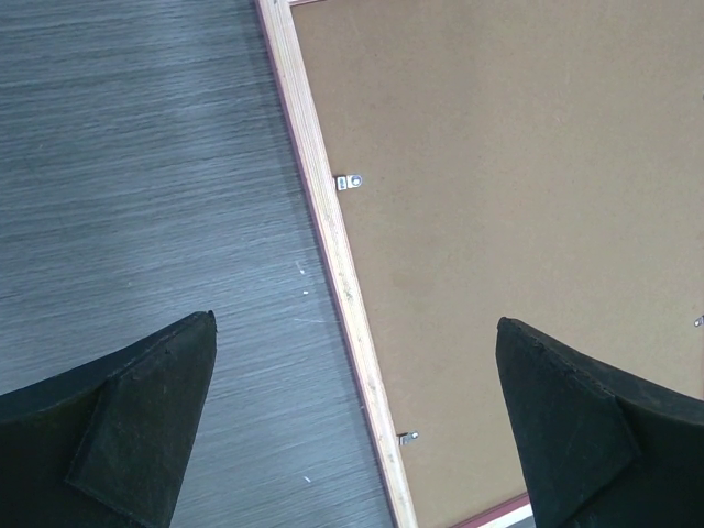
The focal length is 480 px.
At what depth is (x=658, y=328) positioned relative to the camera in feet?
1.345

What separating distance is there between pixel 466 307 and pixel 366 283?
8.2 cm

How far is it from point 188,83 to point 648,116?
0.316 m

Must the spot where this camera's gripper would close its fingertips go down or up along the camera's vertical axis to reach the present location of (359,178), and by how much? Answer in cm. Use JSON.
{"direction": "up", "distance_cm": 7.2}

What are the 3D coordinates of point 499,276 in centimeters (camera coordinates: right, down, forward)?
(11.0, 0.9, 34.9)

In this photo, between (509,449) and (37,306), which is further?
(509,449)

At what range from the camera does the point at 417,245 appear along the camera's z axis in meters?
0.324

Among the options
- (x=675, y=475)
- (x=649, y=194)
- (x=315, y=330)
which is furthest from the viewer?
(x=649, y=194)

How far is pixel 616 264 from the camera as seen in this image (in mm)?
376

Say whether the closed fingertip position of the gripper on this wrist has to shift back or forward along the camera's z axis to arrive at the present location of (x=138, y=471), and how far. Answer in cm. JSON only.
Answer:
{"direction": "back", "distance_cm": 5.1}

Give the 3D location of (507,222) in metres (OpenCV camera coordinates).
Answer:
(0.112, -0.029, 0.338)

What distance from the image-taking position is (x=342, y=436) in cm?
35.4

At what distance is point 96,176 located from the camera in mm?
260

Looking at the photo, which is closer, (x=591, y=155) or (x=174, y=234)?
(x=174, y=234)

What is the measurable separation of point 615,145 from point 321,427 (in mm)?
297

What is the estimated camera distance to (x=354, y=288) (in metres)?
0.309

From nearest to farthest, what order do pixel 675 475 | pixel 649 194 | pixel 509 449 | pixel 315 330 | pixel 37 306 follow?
1. pixel 675 475
2. pixel 37 306
3. pixel 315 330
4. pixel 649 194
5. pixel 509 449

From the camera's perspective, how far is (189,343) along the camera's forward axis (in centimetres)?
12.8

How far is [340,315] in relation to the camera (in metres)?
0.315

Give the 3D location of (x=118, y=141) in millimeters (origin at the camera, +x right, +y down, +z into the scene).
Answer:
(-126, -66, 258)

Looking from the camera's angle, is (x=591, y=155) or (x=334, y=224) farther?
(x=591, y=155)

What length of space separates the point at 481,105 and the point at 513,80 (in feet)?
0.086

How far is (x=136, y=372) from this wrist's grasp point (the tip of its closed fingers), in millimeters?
68

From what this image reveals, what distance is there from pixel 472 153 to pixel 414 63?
0.070 meters

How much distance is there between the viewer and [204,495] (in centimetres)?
33.6

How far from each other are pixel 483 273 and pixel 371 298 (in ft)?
0.284

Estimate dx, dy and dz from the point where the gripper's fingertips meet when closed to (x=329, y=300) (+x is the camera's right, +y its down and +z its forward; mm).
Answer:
(-16, 6, 170)
